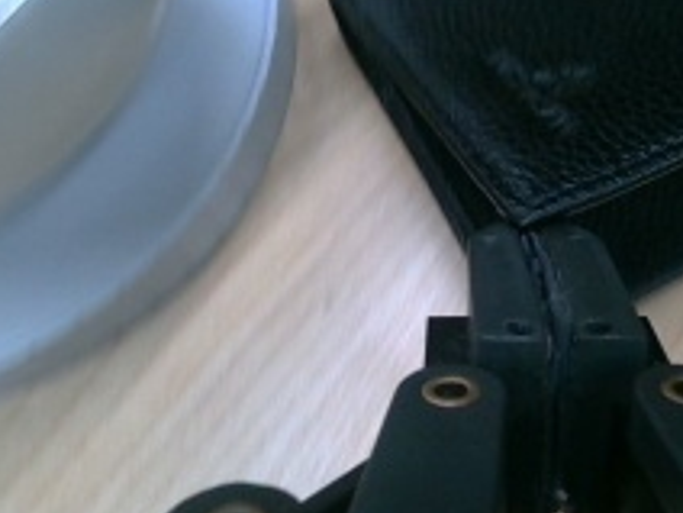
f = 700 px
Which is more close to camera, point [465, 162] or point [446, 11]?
Point [465, 162]
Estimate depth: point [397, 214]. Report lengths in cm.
15.6 centimetres
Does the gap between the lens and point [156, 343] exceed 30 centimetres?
No
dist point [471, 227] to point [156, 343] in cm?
7.4 centimetres
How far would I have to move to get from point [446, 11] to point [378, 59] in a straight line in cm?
1.9 centimetres
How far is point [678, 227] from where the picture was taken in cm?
12.4 centimetres
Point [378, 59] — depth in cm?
14.0 centimetres
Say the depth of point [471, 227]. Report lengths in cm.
12.7 centimetres
